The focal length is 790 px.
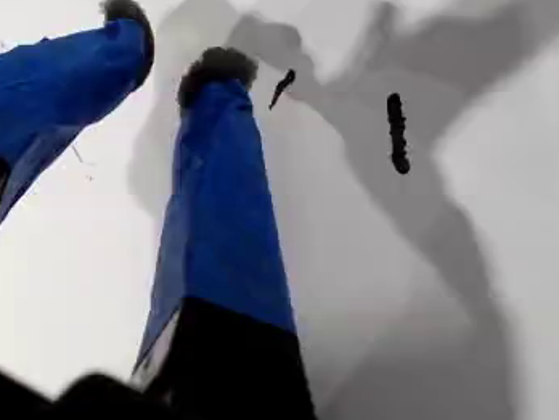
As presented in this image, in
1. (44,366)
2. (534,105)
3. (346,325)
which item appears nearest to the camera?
(534,105)

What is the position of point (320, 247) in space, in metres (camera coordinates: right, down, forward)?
(0.010, 0.009, 0.190)

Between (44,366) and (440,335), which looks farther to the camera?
(44,366)

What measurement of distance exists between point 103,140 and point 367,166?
0.070 metres

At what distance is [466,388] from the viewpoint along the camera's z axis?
7.32 inches

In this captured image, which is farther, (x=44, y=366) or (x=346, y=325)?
(x=44, y=366)

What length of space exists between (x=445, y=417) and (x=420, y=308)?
0.026 metres

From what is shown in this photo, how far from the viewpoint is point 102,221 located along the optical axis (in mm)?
210

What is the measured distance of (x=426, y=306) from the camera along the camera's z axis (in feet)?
0.604

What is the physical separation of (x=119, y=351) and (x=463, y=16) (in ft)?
0.418

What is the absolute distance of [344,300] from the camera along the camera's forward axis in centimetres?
19.1

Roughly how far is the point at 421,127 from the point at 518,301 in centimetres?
4.2

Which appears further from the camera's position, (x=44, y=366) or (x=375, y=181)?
(x=44, y=366)

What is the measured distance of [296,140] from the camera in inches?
7.26

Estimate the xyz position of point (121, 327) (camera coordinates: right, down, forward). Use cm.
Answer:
(-4.4, 3.3, 21.8)

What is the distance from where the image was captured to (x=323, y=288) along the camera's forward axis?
193mm

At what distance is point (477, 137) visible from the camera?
6.65 inches

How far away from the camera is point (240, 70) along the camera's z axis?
7.22 inches

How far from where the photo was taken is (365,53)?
6.79 inches

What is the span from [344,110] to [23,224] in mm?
100

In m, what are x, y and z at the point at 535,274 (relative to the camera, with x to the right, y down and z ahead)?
(0.052, 0.013, 0.173)

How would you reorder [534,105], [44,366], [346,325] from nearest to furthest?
[534,105] < [346,325] < [44,366]
